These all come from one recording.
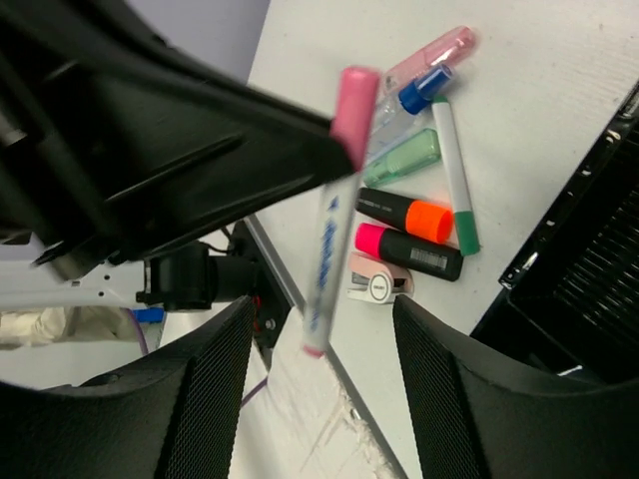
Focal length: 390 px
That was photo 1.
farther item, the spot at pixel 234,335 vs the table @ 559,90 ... table @ 559,90
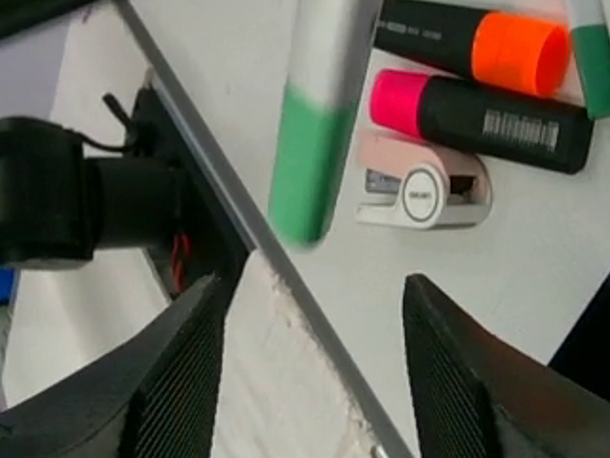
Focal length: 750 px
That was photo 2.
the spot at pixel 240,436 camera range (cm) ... 46.7
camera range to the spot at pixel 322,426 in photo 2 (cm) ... 39.3
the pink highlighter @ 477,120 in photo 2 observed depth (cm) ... 28.0
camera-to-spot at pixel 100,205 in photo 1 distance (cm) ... 12.2
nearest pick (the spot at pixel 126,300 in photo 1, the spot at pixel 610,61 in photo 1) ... spot at pixel 610,61 in photo 1
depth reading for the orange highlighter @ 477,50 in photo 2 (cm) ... 27.5
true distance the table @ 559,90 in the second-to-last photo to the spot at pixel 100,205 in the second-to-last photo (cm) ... 24.9
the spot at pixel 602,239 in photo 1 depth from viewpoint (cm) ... 20.5
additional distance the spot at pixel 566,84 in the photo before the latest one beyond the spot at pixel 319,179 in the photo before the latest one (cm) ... 10.2
